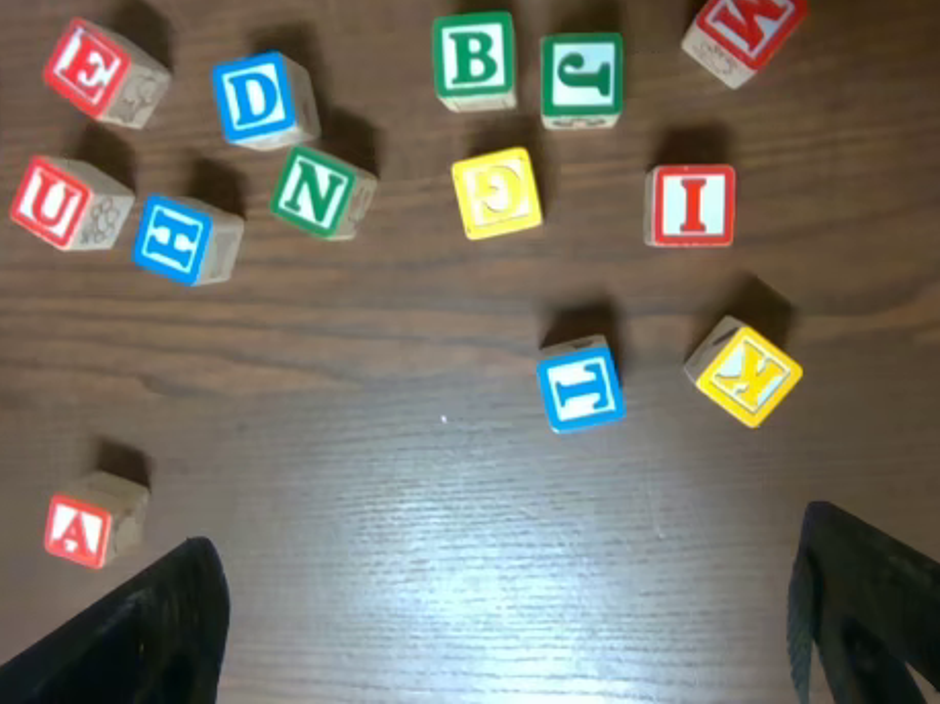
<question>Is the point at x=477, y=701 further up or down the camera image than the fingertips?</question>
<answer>The point at x=477, y=701 is further down in the camera image.</answer>
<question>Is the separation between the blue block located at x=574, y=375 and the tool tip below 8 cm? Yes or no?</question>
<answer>No.</answer>
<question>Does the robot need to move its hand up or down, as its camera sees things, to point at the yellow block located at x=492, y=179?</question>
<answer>Going by the hand-eye camera, the hand must shift toward the yellow block located at x=492, y=179 up.</answer>
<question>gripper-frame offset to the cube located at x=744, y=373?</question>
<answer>In the end effector's own frame, reaching the cube located at x=744, y=373 takes a move of 9.8 cm to the right, 5.1 cm down and 15.7 cm forward.</answer>
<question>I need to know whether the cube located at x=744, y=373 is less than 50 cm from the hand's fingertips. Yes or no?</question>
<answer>Yes.</answer>
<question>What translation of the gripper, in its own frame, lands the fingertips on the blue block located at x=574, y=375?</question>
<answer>The fingertips will meet the blue block located at x=574, y=375 after a gripper-frame move of 3.3 cm to the right, 5.5 cm down and 16.3 cm forward.</answer>
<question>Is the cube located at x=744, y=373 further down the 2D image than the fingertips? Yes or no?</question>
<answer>No.</answer>
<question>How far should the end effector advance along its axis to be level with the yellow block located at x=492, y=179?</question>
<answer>Along the gripper's pointing direction, the yellow block located at x=492, y=179 lies ahead of the fingertips by 18.7 cm.</answer>
